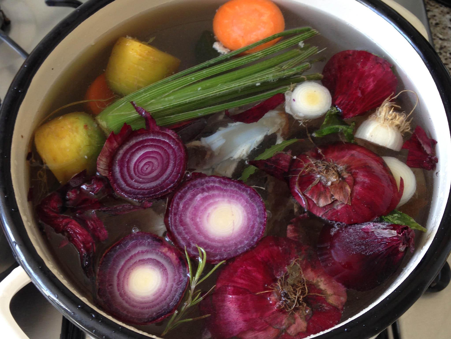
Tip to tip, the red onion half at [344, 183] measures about 6.7 cm.
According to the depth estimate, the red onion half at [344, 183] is 27.4 cm from the camera.
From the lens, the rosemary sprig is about 27.6 cm away.
